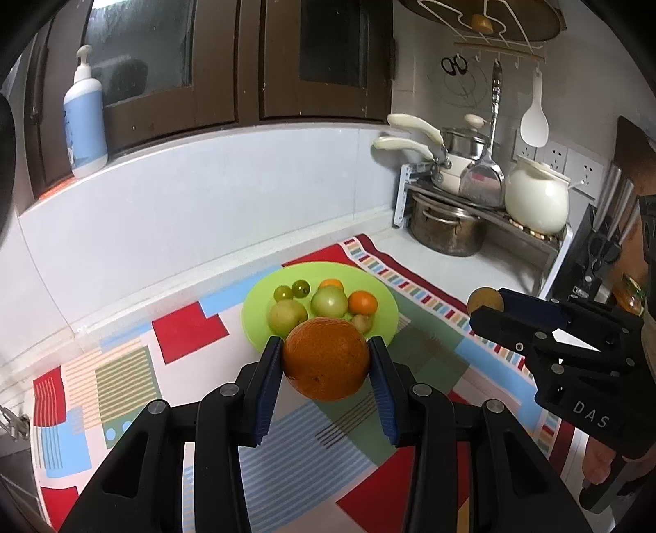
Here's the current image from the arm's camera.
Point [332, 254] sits 47.8 cm from the camera.
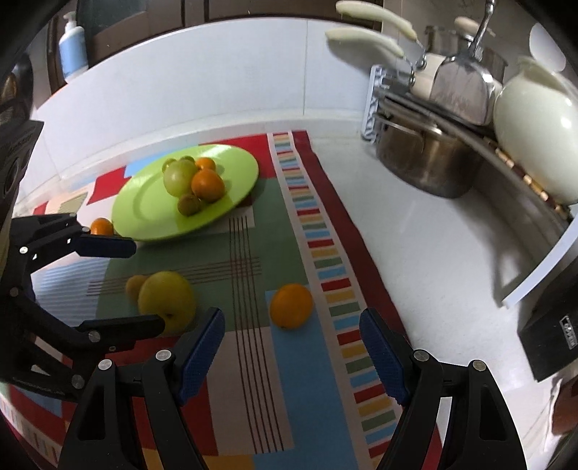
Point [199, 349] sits 8.0 cm from the camera.
